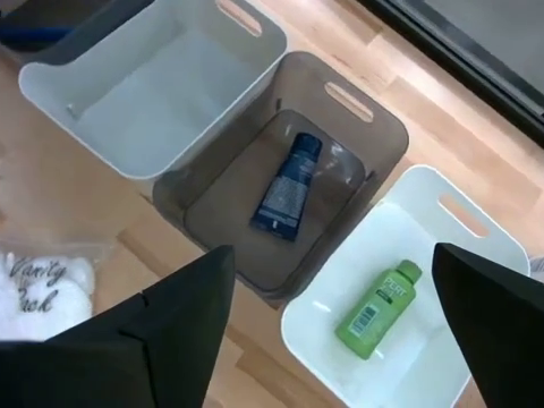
If detections are sorted by top-left-origin y in ascending order, which comes first, the dark blue tube near <278, 214> or the green bottle near <360, 330>?

the dark blue tube

If the aim is to nudge the green bottle near <360, 330> so it ends up nearer the dark blue tube near <278, 214>, should the gripper contact the green bottle near <360, 330> on its left or right side from the camera's perspective?

right

With scissors working up from the picture's bottom, which of the green bottle near <360, 330> or the dark blue tube near <278, 214> do they reach first?

the green bottle

Poking the green bottle near <360, 330> so it moves toward the image's vertical centre line: right or left side?

right

